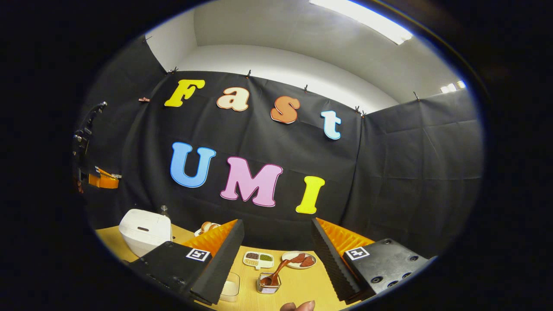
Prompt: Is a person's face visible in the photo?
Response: No, there is no person's face visible in the photo.

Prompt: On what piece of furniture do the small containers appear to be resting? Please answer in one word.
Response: Table

Prompt: Which of the point at (299, 260) and the surface at (352, 201) is at the front, depth-wise?
Response: point at (299, 260)

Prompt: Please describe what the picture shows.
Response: The picture shows a fisheye view of a gripper with orange-lined fingers above a table of small containers and other items, with colourful letters spelling "Fast UMI" on a black curtain behind.

Prompt: Quick check: how far is the surface at (202, 220) from the point at (299, 260), in cm? Roughly is fine.
Response: 68

